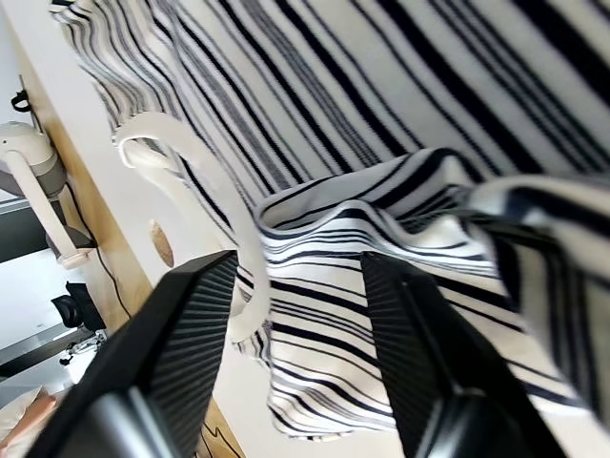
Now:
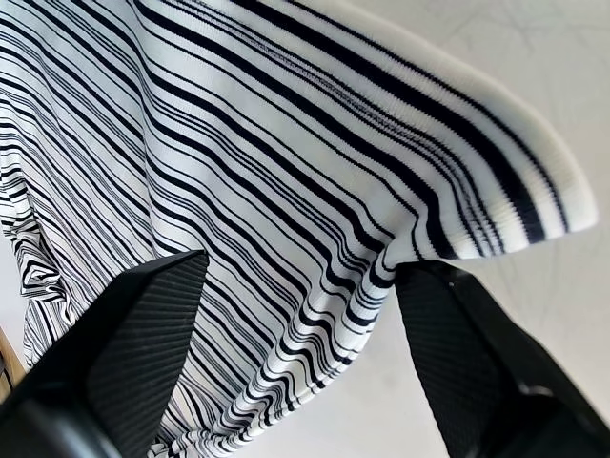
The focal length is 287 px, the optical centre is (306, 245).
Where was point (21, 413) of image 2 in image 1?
on the gripper
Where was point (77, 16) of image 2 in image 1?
out of view
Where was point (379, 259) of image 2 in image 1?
moved
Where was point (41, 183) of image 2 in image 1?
out of view
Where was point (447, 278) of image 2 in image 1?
on the gripper
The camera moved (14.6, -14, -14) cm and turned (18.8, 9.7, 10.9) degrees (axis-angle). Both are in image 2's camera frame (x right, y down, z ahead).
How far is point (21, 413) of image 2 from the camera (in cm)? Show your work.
Match in image 1: it moves with the camera, so can't triangulate
Estimated depth ~ 4.1 cm
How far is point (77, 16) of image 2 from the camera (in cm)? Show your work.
Match in image 1: out of view, so can't triangulate
Estimated depth ~ 14.1 cm
